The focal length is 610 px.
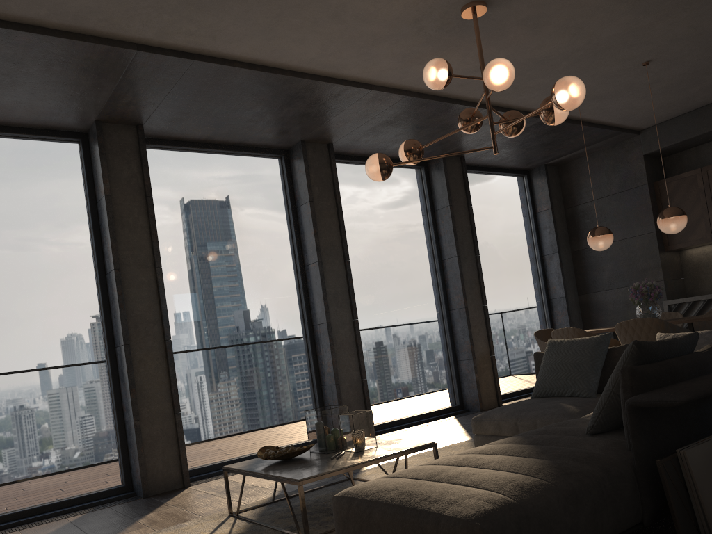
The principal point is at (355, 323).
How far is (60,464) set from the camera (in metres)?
4.72

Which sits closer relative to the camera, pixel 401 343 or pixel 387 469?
pixel 387 469

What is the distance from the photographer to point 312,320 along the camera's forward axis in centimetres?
613

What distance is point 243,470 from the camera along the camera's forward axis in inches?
139

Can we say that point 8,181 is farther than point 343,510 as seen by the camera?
Yes

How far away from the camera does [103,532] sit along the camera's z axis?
3859 millimetres

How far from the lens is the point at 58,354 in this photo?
4803 mm

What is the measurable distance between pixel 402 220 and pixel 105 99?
349 centimetres

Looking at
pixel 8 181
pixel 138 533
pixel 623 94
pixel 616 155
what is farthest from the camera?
pixel 616 155

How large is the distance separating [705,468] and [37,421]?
4.42 meters

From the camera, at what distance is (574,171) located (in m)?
8.27

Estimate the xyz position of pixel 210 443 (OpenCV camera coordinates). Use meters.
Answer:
(-1.29, 1.07, 5.43)

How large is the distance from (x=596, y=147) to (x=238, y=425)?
5641 mm

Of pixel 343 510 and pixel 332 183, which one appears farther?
pixel 332 183

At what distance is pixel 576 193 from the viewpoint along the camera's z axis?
8281mm

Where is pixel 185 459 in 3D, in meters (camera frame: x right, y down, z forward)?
(-1.38, 1.10, 4.99)

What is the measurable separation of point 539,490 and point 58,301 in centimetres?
410

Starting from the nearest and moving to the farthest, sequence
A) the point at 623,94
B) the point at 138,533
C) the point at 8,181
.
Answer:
the point at 138,533 → the point at 8,181 → the point at 623,94

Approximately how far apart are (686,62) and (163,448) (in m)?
5.69

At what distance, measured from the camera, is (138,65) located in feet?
13.5

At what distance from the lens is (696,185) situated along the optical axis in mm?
7174

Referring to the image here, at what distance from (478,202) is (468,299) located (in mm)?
1457

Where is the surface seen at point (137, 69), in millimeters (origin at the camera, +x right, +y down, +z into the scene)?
(-1490, -1727, 4185)
